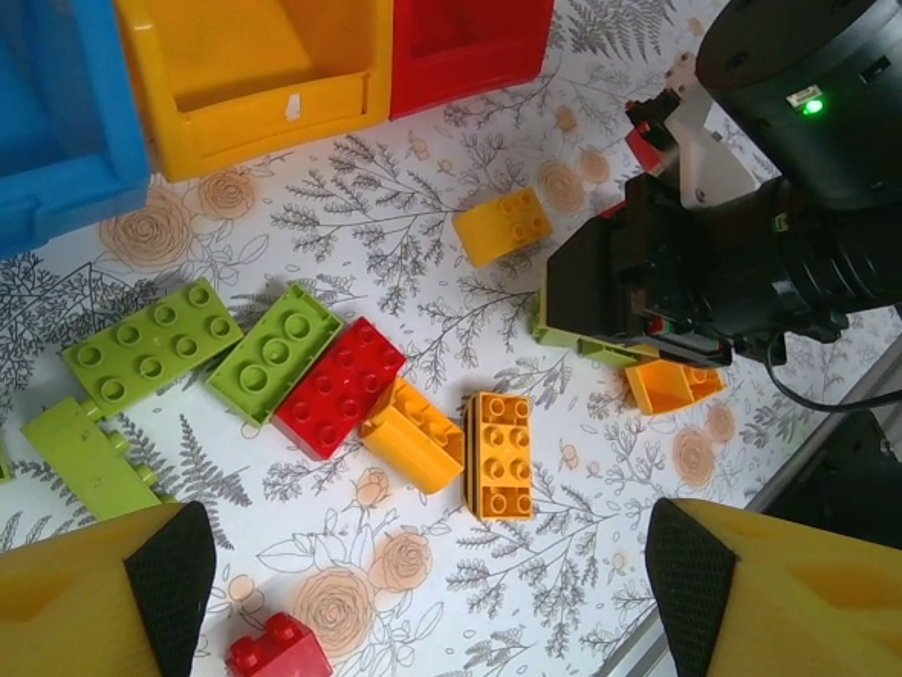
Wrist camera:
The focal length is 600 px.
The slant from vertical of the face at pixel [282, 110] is 43 degrees.
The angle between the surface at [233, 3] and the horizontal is 1 degree.
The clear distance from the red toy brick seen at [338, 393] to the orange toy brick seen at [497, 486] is 4.5 centimeters.
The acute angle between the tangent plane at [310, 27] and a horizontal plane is 87 degrees.
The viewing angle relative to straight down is 33 degrees.
